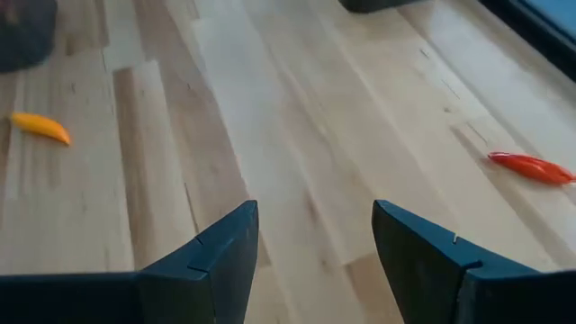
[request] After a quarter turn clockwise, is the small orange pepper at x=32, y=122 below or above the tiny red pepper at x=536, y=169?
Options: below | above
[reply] above
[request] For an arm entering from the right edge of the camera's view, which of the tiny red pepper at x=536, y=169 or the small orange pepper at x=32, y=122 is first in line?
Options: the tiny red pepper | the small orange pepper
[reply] the tiny red pepper
